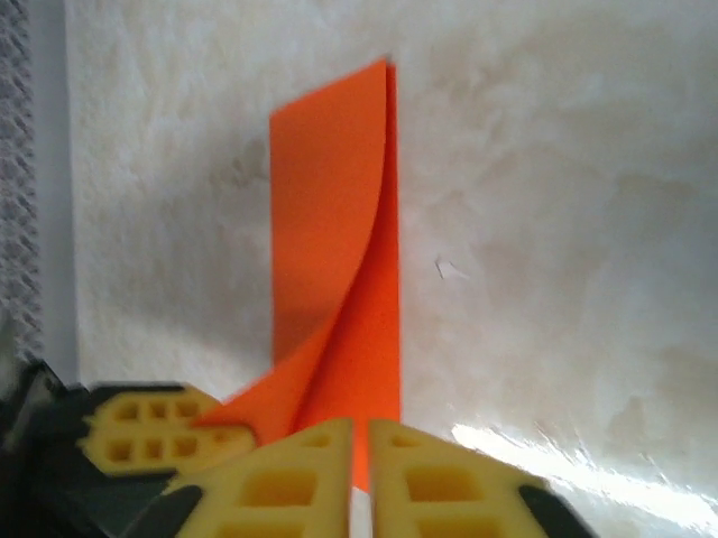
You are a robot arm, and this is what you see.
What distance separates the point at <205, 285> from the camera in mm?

Relative to the camera, the point at <205, 285> sits at a depth of 328 mm.

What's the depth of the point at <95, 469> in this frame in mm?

The camera depth at the point at <95, 469> is 162 mm.

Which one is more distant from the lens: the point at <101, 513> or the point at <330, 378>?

Seen from the camera, of the point at <101, 513> and the point at <330, 378> the further one is the point at <330, 378>.

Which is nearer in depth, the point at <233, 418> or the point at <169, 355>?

From the camera's viewpoint, the closer of the point at <233, 418> and the point at <169, 355> is the point at <233, 418>.

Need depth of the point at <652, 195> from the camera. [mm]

Looking through the camera, the point at <652, 195> is about 121 mm away.

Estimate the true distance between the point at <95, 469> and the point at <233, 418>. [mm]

Between the point at <95, 469> and the point at <233, 418>, the distance is 53 mm.

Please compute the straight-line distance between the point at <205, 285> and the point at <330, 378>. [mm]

The actual distance between the point at <205, 285> and the point at <330, 378> is close to 152 mm.

